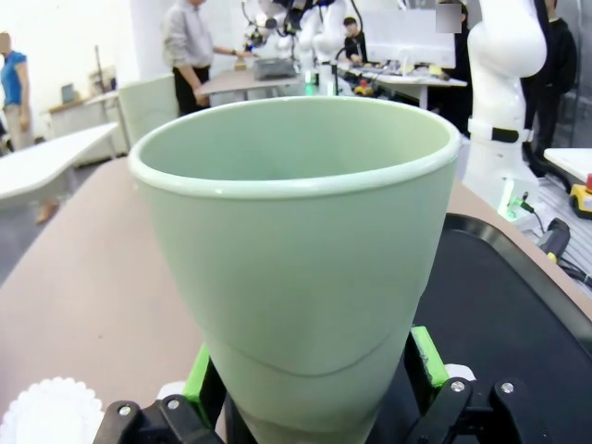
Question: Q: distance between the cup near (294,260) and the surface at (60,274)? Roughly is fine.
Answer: 36 cm

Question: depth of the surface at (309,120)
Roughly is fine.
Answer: 12 cm

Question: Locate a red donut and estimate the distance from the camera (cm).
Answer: I can't answer that: there isn't a red donut in the photo.

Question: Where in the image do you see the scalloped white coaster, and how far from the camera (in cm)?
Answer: (51,413), 16 cm

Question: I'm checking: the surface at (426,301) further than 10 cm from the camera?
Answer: Yes

